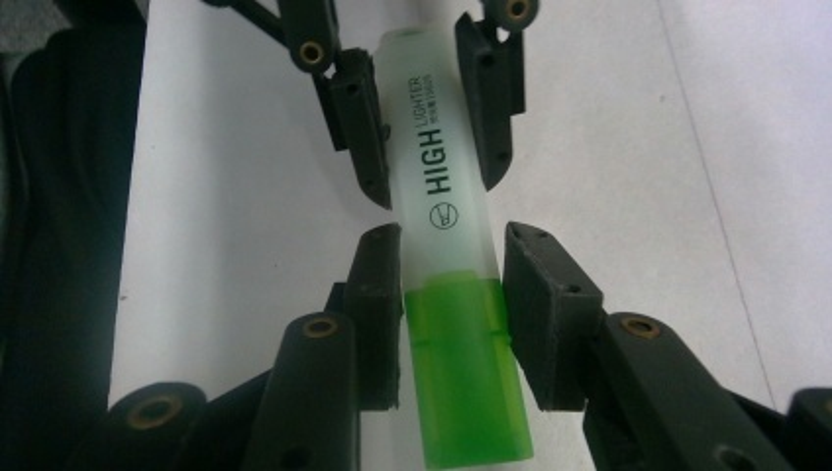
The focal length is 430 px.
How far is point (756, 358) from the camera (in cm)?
12.9
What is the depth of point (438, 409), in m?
0.078
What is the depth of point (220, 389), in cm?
13.0
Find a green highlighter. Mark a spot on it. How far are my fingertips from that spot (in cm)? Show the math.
Where the fingertips would meet: at (449, 260), depth: about 11.2 cm
Green highlighter: at (471, 411), depth: about 7.6 cm
Ahead = object depth - fingertip depth = 7.6 - 11.2 = -3.6 cm
Right of the fingertips: about 0.1 cm
Down from the fingertips: about 2.5 cm
Straight-line distance = sqrt(ahead^2 + right^2 + down^2) = sqrt((-3.6)^2 + 0.1^2 + 2.5^2) = 4.4 cm
